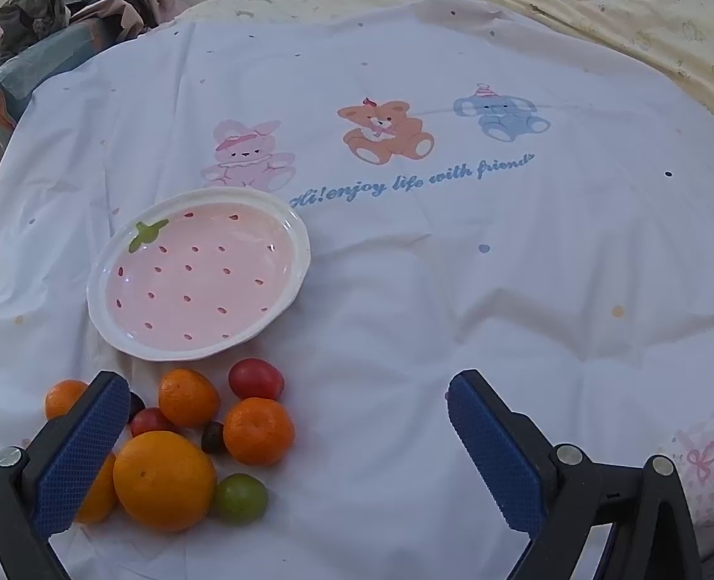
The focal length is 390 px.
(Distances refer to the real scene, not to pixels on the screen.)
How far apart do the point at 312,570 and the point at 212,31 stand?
0.91 metres

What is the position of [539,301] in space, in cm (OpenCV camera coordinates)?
(14.2, 1.1, 27.7)

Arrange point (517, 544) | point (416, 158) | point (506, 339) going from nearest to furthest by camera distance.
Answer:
point (517, 544) < point (506, 339) < point (416, 158)

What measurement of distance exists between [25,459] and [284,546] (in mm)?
165

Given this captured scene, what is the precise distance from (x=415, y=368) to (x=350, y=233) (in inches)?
5.42

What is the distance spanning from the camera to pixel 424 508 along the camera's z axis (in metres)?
0.19

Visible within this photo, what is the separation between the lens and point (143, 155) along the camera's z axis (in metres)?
0.42

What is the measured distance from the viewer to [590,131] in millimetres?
405

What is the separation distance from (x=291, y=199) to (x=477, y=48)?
0.50 m

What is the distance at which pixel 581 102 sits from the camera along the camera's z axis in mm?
455

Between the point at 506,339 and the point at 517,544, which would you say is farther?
the point at 506,339

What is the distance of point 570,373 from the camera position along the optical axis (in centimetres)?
24.2

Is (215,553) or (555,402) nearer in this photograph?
(215,553)

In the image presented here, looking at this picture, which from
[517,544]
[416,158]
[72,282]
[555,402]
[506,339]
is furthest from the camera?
[416,158]

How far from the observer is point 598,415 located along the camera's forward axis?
21.6 centimetres

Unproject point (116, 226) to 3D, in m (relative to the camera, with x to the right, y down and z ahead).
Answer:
(-0.257, -0.067, 0.355)

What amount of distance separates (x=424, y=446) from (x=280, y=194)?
0.904 feet

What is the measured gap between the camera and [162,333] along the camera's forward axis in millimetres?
280

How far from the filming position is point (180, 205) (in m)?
0.35

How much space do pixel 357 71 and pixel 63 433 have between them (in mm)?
594

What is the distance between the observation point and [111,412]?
0.09 metres

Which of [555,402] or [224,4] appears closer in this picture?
[555,402]

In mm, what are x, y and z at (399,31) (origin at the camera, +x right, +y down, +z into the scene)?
(108, -510, 648)
